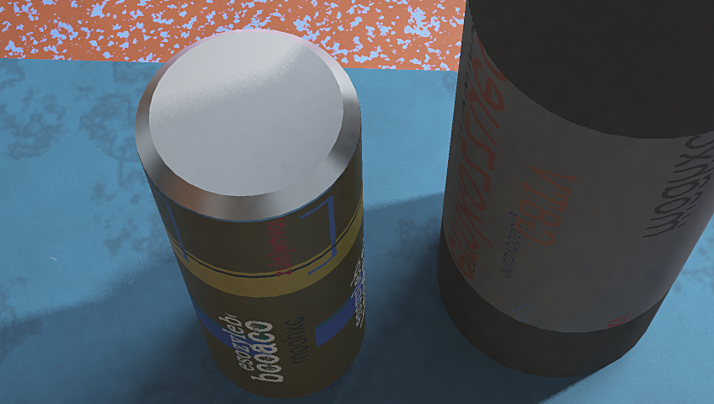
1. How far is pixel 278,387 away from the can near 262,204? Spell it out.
Twelve centimetres
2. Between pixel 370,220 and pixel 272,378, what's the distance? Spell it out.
Eight centimetres
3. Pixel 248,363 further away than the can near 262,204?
Yes
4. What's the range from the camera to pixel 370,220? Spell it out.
Forty centimetres
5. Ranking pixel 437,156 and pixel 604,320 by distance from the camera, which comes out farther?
Pixel 437,156
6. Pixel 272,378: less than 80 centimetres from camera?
Yes
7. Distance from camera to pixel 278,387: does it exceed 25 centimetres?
Yes
